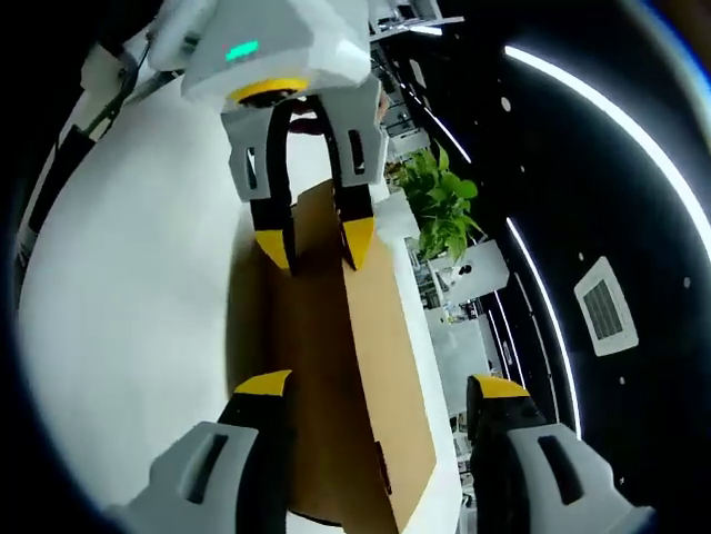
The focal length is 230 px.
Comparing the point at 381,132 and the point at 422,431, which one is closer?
the point at 381,132

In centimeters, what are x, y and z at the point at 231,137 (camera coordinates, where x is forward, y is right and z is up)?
(10.9, -8.7, 8.3)

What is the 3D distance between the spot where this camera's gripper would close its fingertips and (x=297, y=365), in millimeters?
70

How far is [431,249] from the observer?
2.405 ft

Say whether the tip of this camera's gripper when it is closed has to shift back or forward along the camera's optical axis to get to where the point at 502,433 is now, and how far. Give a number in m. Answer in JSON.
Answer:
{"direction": "back", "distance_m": 0.072}

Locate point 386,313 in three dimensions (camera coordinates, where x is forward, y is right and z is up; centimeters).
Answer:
(22.8, 1.4, -4.1)

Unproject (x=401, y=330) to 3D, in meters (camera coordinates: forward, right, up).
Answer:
(0.260, 0.034, -0.068)

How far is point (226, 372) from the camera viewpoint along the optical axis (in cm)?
13.9

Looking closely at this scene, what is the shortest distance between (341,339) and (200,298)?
11.2 cm

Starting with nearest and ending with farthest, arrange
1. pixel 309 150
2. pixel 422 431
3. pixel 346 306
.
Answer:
1. pixel 346 306
2. pixel 422 431
3. pixel 309 150

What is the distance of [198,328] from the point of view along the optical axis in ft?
0.43

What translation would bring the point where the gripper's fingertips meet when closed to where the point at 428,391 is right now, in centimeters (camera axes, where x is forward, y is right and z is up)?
(54.9, 17.1, -33.4)

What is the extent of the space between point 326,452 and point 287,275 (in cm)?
14.0

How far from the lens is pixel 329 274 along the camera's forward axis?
0.561 ft

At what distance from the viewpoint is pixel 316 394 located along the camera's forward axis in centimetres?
13.7

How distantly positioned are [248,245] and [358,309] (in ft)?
0.43

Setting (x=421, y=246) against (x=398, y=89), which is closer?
(x=421, y=246)

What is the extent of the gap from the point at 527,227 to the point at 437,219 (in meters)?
4.08

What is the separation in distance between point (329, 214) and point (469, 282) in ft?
19.05

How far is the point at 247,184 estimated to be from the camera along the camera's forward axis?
5.12 inches

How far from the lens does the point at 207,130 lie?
0.17m

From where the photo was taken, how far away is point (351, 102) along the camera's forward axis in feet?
0.34

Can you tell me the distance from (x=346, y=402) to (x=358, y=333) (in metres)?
0.05

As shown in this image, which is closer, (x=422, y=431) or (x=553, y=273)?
(x=422, y=431)

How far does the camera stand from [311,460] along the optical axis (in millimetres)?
116

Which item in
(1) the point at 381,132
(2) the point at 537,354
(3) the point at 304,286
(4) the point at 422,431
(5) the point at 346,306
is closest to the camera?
(1) the point at 381,132

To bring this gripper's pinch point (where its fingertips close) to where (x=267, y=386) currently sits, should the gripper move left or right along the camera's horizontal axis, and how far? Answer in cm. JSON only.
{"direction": "left", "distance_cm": 5.7}
